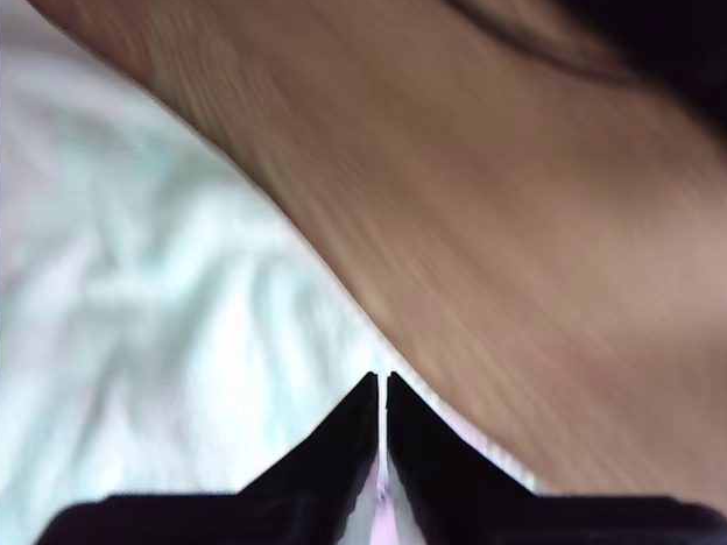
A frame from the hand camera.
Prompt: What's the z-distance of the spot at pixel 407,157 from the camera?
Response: about 9.4 inches

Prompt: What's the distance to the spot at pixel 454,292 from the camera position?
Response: about 8.9 inches

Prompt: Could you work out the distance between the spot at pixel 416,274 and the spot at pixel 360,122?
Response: about 3.0 inches

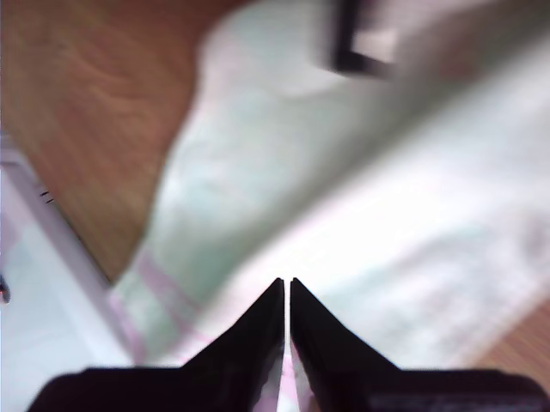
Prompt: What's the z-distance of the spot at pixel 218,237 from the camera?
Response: about 9.1 inches

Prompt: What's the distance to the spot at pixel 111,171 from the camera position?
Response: about 11.0 inches

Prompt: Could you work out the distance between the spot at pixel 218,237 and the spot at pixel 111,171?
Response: about 4.2 inches

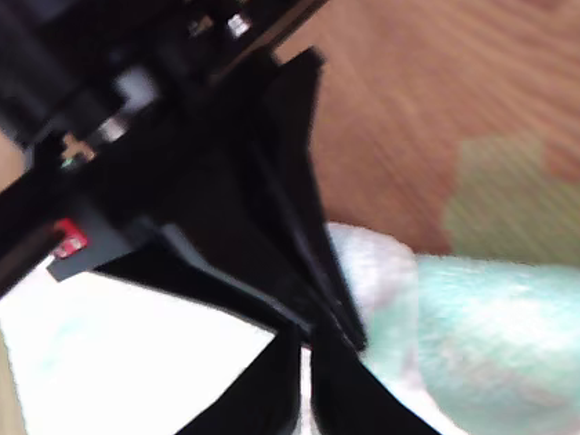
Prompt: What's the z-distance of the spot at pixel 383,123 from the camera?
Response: about 8.4 inches

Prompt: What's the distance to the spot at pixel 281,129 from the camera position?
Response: about 6.0 inches

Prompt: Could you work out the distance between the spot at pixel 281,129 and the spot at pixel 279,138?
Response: about 0.1 inches

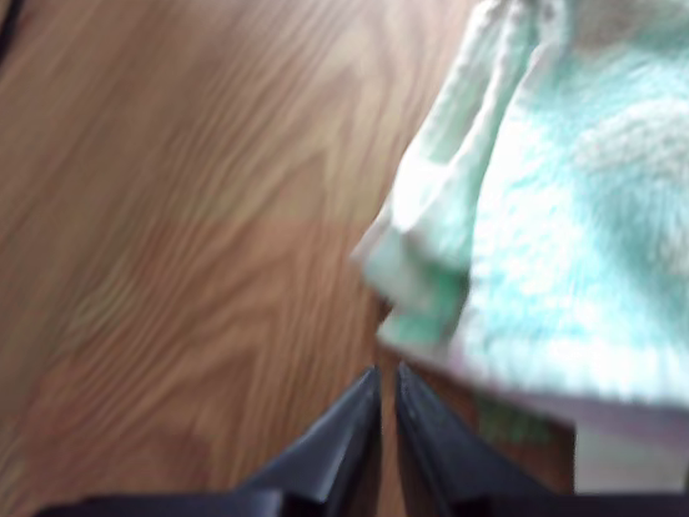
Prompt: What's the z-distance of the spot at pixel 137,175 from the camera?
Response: about 8.1 inches

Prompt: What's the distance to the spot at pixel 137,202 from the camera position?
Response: about 8.0 inches

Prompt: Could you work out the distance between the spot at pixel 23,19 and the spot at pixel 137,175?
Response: about 3.6 inches

